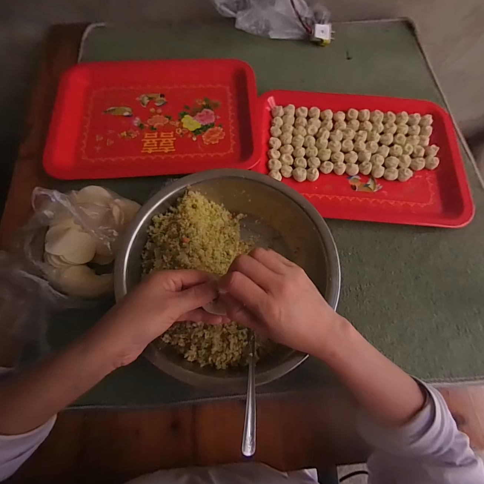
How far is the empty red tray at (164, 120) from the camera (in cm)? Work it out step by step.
Edges: (49, 123), (257, 114)
Real size ≈ 39.6 cm
Size in the image = √((257 − 49)² + (123 − 114)²) = 208 px
Focal length ≈ 270 px
Distance = focal length × real size / size in the image = 270 × 39.6 / 208 = 51.4 cm
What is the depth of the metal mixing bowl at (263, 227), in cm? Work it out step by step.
Edges: (114, 280), (341, 280)
Real size ≈ 31.8 cm
Size in the image = 341 − 114 = 227 px
Distance = focal length × real size / size in the image = 270 × 31.8 / 227 = 37.8 cm
